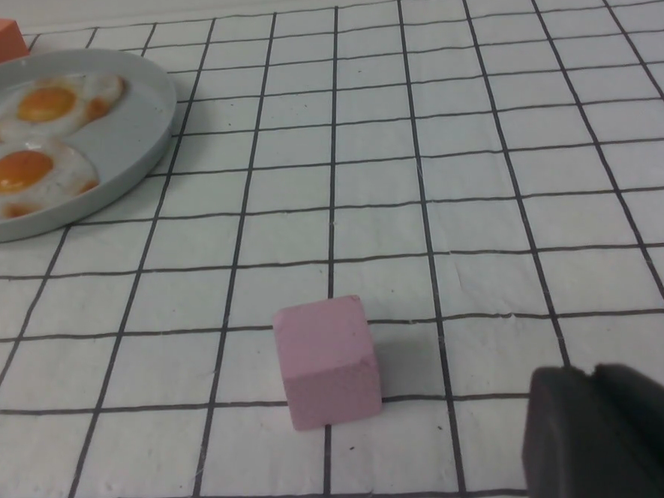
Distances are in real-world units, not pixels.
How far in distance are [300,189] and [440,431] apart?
0.540 feet

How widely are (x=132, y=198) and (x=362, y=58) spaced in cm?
19.1

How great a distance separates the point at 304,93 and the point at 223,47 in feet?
0.312

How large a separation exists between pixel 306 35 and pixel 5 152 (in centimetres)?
22.4

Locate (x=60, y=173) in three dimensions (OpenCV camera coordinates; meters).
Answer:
(-0.158, -0.044, 0.392)

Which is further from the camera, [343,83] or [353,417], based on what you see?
[343,83]

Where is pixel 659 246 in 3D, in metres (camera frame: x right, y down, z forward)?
(0.150, -0.001, 0.318)

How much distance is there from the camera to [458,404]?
267 millimetres

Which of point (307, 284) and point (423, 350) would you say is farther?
point (307, 284)

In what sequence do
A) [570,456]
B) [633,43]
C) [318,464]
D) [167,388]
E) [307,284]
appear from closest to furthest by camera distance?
[570,456] < [318,464] < [167,388] < [307,284] < [633,43]

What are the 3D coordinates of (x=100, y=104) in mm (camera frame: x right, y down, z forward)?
(-152, -95, 445)

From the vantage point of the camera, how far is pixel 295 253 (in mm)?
338

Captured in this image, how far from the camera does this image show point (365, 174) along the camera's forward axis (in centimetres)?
37.9

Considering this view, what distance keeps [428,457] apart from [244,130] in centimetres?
24.4

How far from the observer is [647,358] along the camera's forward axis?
274mm

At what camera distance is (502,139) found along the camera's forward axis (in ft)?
1.273

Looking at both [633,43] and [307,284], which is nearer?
[307,284]

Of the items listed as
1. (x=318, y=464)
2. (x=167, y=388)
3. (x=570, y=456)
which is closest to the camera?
(x=570, y=456)

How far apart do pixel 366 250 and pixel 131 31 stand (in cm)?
32.2

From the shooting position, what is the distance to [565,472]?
0.085 meters

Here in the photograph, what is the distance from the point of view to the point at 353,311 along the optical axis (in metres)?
0.257

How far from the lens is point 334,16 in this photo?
520mm

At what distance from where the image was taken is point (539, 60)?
1.458 ft
